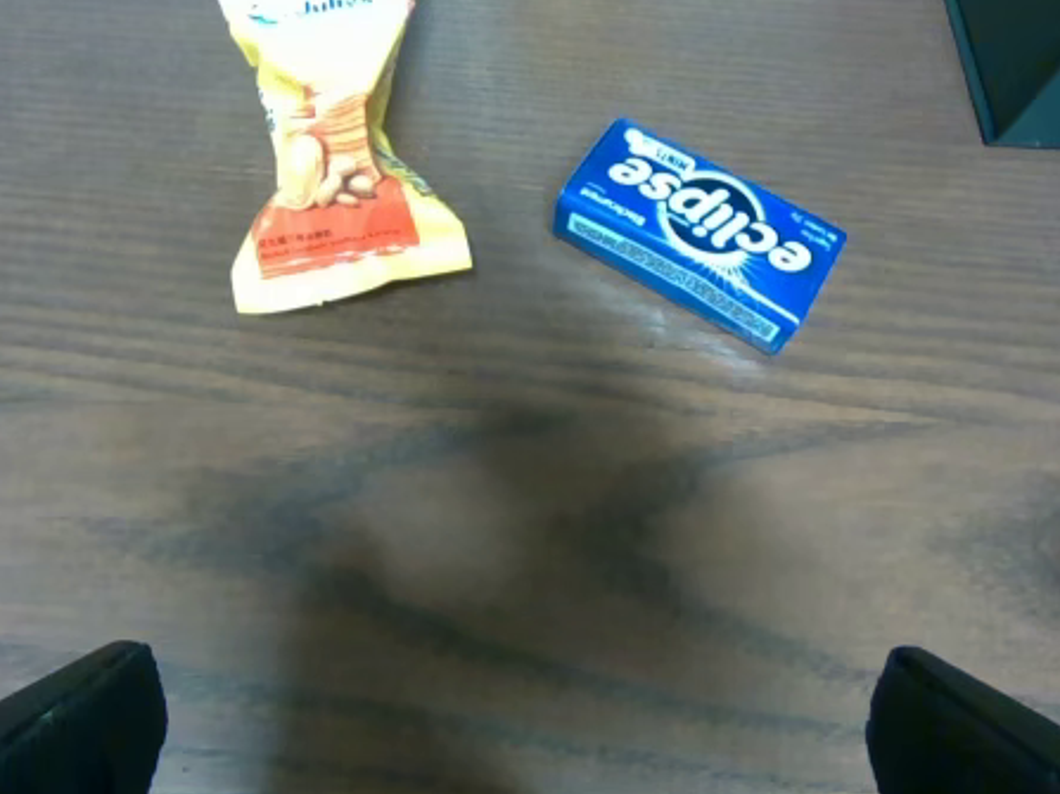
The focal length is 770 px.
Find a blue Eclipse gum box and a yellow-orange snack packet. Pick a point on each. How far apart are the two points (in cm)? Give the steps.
Blue Eclipse gum box: at (677, 221), depth: about 21.5 cm
Yellow-orange snack packet: at (354, 231), depth: about 21.0 cm
Gap in the image plane: about 8.9 cm
Depth gap = 21.5 - 21.0 = 0.5 cm
Straight-line distance = sqrt(gap in the image plane^2 + depth gap^2) = sqrt(8.9^2 + 0.5^2) = 8.9 cm
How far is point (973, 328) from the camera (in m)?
0.233
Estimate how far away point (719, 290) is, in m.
0.214
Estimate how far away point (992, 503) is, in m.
0.212
